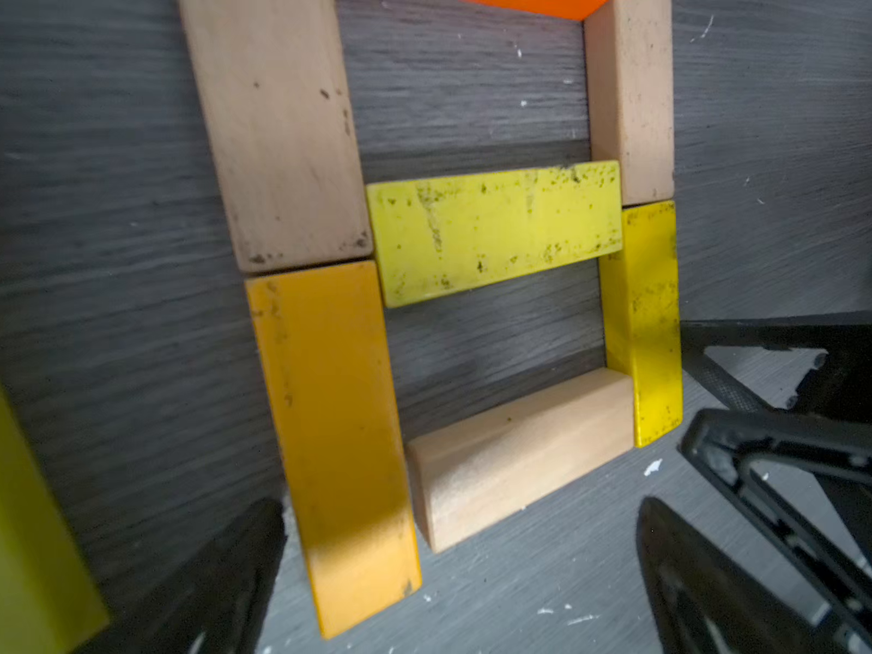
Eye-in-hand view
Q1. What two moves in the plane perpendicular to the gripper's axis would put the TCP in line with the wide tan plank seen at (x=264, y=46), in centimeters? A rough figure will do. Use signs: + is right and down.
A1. (-4, -10)

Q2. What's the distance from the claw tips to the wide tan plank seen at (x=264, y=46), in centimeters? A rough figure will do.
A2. 11

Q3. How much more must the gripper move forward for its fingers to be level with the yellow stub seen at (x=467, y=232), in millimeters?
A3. 40

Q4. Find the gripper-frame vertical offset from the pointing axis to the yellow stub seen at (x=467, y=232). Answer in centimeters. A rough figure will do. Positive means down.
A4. -6

